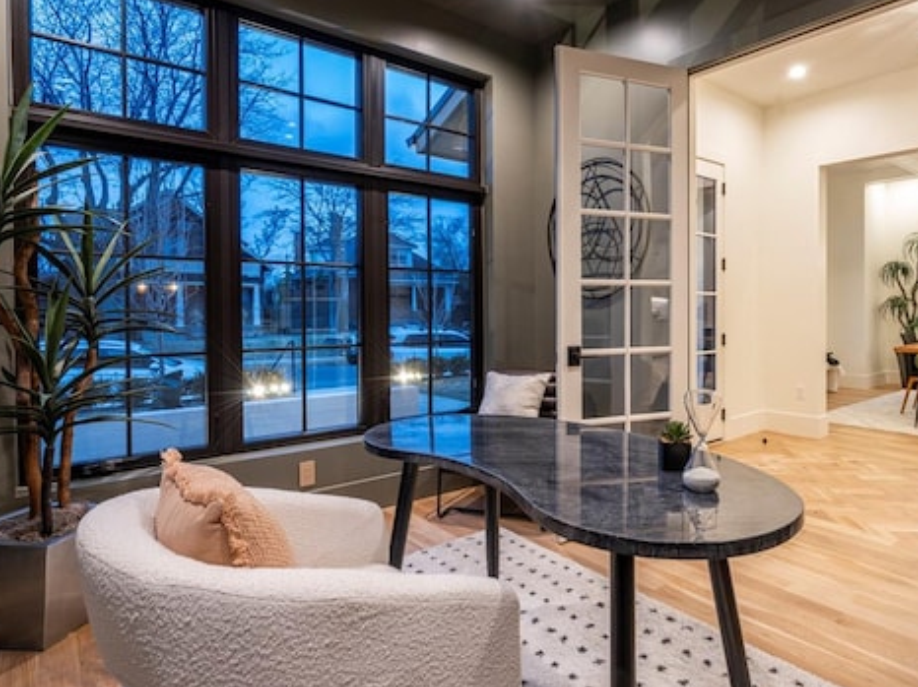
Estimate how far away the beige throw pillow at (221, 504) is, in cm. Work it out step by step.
Opposite edges: (158, 493), (295, 557)
Actual size ≈ 27.2 cm
Size in pixels = √((295 - 158)² + (557 - 493)²) = 151 px
Focal length ≈ 570 px
Distance from the camera = focal length · actual size / size in pixels = 570 · 27.2 / 151 = 102.7 cm
